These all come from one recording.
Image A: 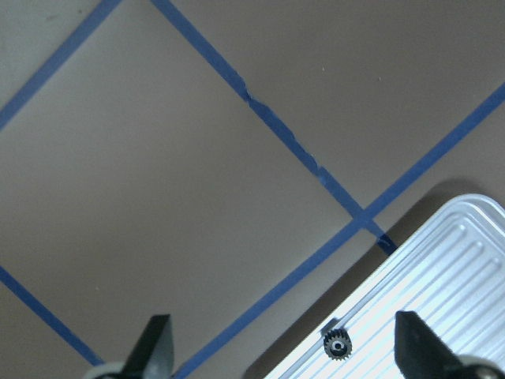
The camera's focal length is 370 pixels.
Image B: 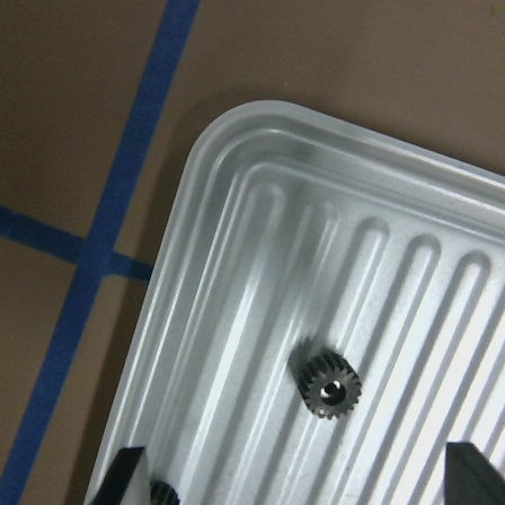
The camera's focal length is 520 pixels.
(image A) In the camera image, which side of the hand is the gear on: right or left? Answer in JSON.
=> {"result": "right"}
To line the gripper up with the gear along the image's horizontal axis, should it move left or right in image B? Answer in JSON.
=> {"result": "right"}
